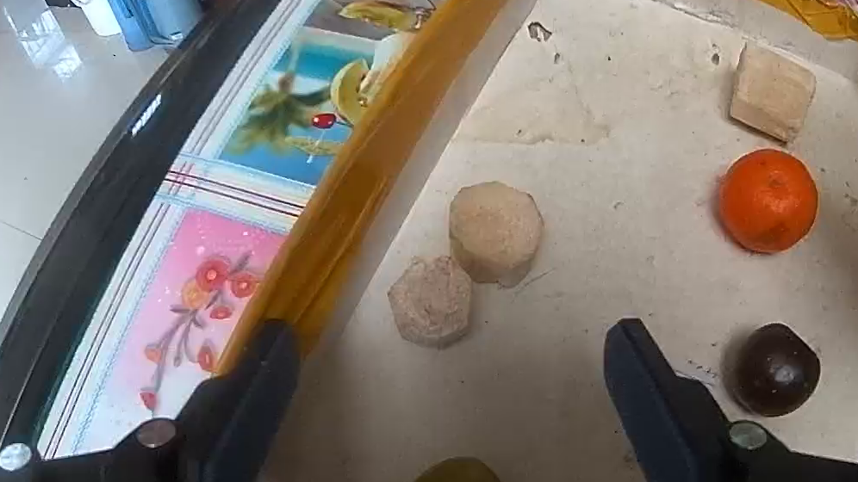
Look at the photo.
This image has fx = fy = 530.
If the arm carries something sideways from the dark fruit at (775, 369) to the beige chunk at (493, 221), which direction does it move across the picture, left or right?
left
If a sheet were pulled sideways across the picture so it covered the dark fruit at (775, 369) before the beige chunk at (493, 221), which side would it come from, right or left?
right
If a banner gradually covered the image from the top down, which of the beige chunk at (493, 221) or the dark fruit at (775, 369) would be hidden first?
the beige chunk
